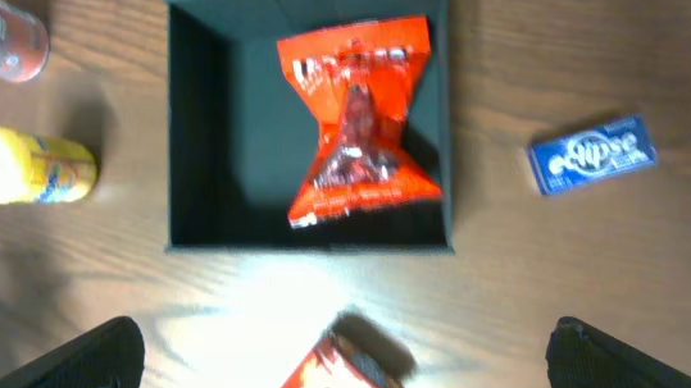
Guess how far the point at (321,118) is from the lens. I need it in m.
=> 0.322
How far off is the point at (310,36) from whoever took this picture in m?
=> 0.311
I'd like the distance from the camera to the point at (685,208). I need it in m.
=> 0.310
Distance of the point at (314,128) from camera < 0.6m?
=> Yes
distance from camera to the point at (536,146) in m?
=> 0.309
depth of the point at (560,373)
I need it in m.
=> 0.093
